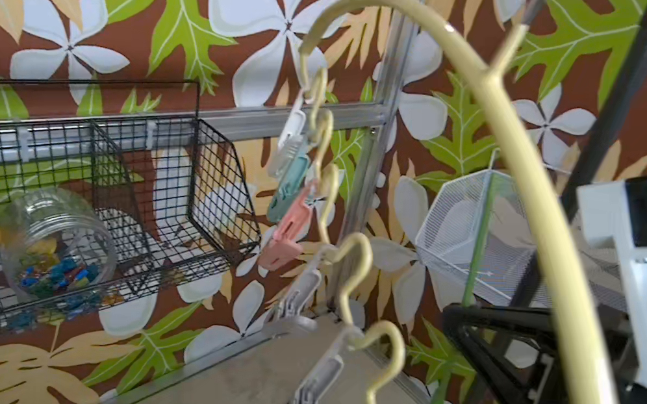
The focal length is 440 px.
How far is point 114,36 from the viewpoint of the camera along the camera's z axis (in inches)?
17.05

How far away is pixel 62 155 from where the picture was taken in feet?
1.36

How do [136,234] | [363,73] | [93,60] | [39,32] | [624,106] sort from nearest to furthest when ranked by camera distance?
[624,106] → [39,32] → [93,60] → [136,234] → [363,73]

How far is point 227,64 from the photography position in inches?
20.95

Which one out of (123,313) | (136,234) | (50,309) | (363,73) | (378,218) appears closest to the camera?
(50,309)

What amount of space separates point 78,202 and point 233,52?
0.817ft

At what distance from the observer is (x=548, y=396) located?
0.22 meters

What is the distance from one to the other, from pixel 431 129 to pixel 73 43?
0.51 meters

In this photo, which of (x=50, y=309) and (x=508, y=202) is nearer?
(x=50, y=309)

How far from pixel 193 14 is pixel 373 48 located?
31.3cm

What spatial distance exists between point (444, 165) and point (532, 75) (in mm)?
177

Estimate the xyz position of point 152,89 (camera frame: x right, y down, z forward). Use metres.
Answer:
(-0.189, -0.115, 0.483)

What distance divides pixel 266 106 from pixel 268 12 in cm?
11.1

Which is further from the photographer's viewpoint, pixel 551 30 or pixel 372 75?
pixel 372 75

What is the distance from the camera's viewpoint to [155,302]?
619 mm

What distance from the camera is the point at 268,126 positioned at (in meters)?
0.58

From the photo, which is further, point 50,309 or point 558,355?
point 50,309

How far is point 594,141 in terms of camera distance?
0.32 m

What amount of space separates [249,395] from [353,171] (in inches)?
15.62

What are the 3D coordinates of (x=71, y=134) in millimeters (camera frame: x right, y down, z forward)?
(-241, -60, 415)

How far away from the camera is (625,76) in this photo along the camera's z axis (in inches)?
12.05

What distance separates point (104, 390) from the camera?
0.62m

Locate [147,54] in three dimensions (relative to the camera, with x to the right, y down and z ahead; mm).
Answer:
(-187, -144, 463)
